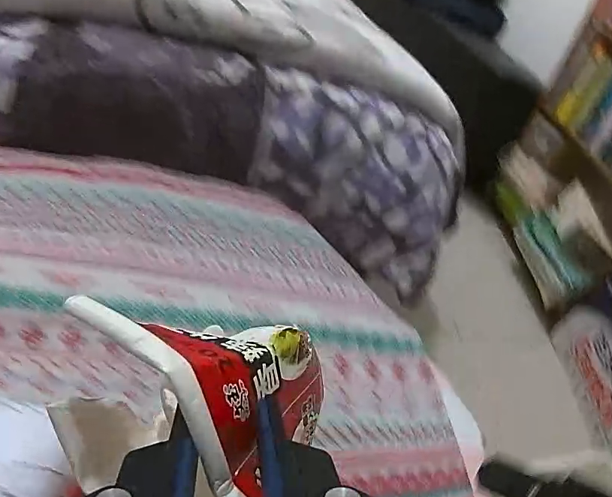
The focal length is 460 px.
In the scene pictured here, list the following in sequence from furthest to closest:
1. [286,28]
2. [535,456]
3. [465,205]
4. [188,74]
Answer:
[465,205]
[535,456]
[286,28]
[188,74]

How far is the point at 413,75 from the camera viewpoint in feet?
1.959

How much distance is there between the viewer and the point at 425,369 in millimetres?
394

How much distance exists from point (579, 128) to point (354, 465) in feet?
3.756

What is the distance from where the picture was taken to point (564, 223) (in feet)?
3.322

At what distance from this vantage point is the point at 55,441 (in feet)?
0.593

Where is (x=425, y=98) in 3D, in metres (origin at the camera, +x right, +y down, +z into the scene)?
(0.165, -0.203, 0.590)

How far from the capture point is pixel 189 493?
0.255 feet

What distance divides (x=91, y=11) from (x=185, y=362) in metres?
0.509

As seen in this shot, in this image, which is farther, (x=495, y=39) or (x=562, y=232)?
(x=495, y=39)

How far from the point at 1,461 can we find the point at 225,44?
0.482m

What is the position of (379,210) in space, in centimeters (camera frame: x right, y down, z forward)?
(8.6, -4.5, 53.3)

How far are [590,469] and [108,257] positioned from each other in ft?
1.746

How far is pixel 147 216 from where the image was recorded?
0.386 metres

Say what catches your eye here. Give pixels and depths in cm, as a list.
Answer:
- crushed red carton (238, 403): 10.9 cm
- crumpled white paper (13, 471): 15.0 cm
- patterned tablecloth (13, 283): 28.2 cm

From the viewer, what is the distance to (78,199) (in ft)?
1.212

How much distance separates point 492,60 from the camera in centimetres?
120.9
